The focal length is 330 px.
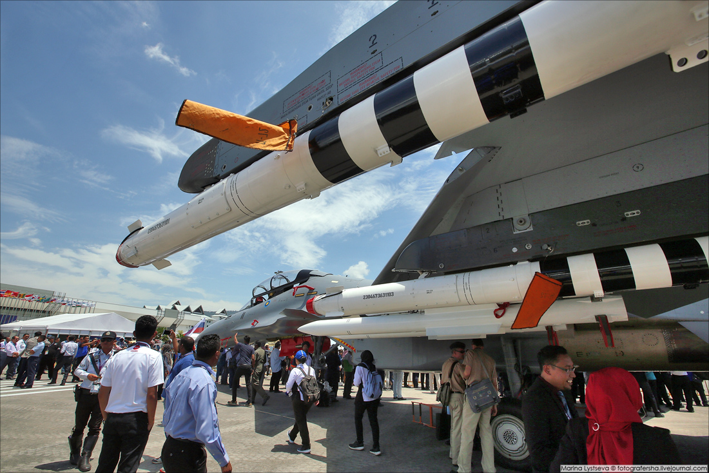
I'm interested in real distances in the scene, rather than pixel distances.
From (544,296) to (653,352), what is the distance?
8.87 ft

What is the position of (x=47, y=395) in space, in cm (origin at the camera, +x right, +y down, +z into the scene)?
(-739, 384, 795)

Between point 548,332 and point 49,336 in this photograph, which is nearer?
point 548,332

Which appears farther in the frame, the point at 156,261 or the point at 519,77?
the point at 156,261

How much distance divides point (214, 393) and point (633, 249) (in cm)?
393

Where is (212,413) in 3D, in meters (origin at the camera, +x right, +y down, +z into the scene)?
(-0.88, 1.10, 2.05)

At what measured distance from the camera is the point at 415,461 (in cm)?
411

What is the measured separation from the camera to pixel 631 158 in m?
3.39

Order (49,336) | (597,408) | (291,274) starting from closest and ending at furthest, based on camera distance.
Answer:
(597,408) < (291,274) < (49,336)

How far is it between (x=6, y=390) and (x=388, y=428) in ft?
33.3

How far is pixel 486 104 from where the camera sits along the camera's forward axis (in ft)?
8.73

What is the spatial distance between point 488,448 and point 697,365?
315cm

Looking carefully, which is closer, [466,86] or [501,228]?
[466,86]

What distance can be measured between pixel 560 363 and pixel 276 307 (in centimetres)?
693

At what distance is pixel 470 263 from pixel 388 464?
2.62 meters

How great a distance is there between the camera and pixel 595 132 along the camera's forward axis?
3.57 meters

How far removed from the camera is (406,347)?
236 inches

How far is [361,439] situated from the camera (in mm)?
4555

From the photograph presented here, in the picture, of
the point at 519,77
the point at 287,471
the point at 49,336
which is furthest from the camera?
the point at 49,336

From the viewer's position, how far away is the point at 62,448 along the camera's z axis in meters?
4.15

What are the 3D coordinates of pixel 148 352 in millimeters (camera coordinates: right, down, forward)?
(-1691, 955, 2711)

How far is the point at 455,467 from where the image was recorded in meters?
3.87

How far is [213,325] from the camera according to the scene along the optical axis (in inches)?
394
